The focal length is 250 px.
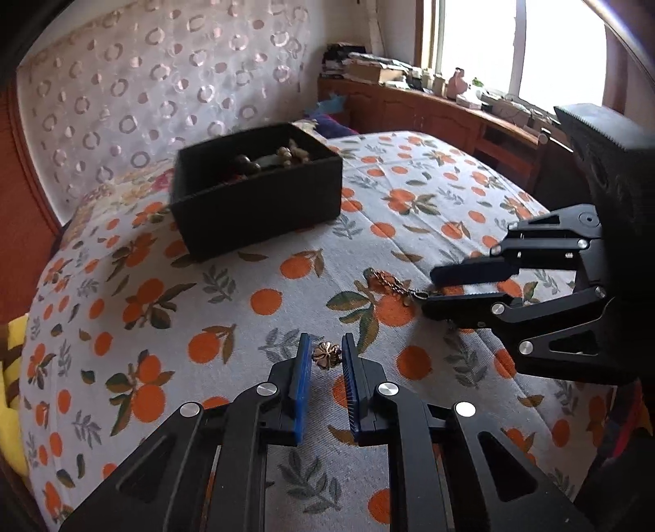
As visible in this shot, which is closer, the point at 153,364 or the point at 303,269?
the point at 153,364

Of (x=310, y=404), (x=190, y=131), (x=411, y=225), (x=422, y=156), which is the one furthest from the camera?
(x=190, y=131)

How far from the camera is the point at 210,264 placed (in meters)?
0.177

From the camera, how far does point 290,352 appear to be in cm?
13.5

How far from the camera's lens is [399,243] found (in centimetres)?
19.1

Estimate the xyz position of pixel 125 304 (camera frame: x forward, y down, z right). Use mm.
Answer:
(151, 20, -159)

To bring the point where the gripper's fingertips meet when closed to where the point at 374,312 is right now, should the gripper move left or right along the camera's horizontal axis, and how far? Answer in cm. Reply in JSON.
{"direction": "right", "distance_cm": 3.0}

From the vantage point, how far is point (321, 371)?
12.8 cm

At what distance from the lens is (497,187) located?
0.276m

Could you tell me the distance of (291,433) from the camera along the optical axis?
6.6 centimetres

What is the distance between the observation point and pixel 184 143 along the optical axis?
1.532 metres

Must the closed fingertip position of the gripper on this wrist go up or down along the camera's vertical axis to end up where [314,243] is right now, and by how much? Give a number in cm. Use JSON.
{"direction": "up", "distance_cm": 6.1}

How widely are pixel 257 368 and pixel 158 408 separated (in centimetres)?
6.8

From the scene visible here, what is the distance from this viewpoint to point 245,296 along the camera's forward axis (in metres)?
0.159

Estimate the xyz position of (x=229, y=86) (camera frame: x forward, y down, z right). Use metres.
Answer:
(1.403, -1.475, -0.745)

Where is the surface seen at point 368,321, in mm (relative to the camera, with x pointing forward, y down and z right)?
(148, 26, 25)

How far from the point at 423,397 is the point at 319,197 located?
0.154 metres

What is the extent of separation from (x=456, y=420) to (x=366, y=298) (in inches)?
4.08

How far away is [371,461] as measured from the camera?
0.315ft

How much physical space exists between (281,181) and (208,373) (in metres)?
0.131

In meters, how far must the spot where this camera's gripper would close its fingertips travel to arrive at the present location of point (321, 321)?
0.020

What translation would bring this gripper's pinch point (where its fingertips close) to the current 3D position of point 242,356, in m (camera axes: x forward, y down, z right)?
(0.001, 0.009, -0.048)

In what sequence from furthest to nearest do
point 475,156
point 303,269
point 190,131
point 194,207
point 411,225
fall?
point 190,131 > point 475,156 > point 411,225 > point 303,269 > point 194,207

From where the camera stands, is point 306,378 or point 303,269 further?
point 303,269

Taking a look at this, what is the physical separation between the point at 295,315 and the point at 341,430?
7.2 centimetres

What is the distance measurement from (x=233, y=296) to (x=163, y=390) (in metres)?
0.077

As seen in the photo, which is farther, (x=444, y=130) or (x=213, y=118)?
(x=213, y=118)
